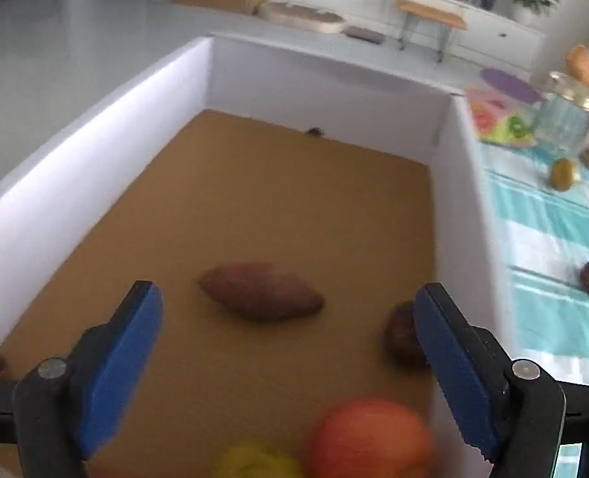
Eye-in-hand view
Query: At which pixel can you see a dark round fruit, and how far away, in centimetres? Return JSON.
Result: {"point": [402, 336], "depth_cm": 25}
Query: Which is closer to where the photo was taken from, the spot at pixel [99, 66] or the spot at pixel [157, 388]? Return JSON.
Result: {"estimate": "spot at pixel [157, 388]"}
